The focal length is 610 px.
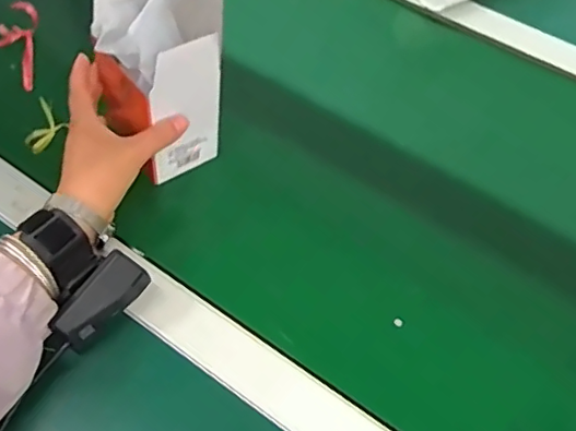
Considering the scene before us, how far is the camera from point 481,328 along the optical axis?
485mm

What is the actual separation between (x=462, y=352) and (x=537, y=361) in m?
0.051

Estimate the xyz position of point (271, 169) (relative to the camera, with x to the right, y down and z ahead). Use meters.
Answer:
(-0.014, -0.038, 0.513)

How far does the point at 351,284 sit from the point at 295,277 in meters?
0.045

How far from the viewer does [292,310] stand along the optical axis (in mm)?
511

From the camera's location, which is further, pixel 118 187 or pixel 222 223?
pixel 222 223

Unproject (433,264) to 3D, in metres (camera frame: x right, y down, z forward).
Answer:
(0.113, 0.039, 0.502)

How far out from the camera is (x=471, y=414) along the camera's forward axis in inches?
18.65

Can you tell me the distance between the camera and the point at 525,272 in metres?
0.503

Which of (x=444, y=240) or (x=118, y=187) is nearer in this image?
(x=118, y=187)

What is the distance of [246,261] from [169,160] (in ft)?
0.346

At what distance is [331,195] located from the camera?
51.4cm

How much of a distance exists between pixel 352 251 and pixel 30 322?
0.850 feet

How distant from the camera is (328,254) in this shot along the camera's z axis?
20.23 inches

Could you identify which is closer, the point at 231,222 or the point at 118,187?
the point at 118,187

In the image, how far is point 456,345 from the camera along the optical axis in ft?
1.598

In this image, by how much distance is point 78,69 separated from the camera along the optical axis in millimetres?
470

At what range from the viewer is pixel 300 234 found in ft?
1.692

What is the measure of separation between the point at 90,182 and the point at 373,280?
238 mm

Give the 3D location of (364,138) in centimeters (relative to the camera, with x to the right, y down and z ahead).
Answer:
(6.1, -6.3, 51.0)

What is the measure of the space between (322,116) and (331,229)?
93mm
